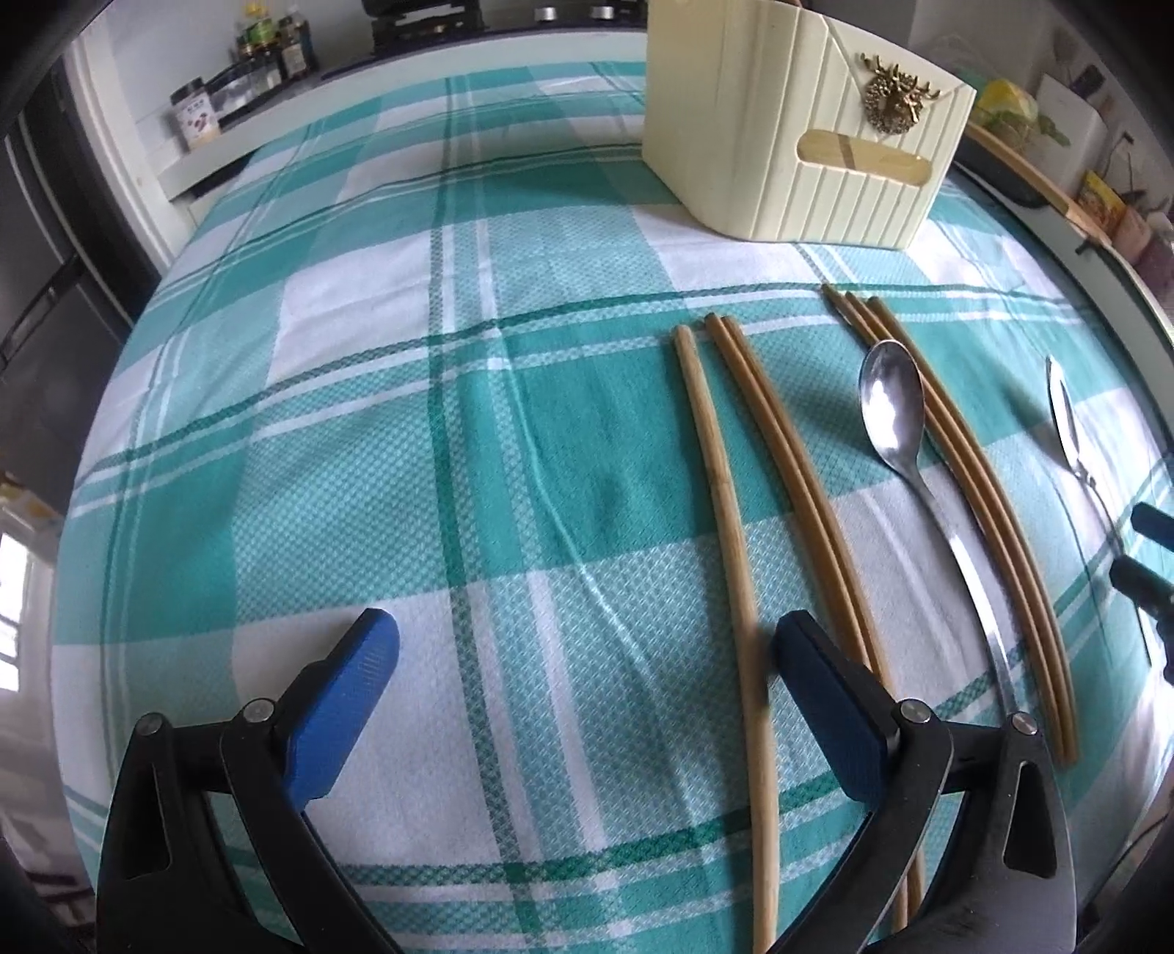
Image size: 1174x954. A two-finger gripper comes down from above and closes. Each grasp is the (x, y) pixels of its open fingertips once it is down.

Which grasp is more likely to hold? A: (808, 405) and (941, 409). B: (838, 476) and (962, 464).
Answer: A

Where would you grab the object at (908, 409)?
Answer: [[812, 407], [936, 404]]

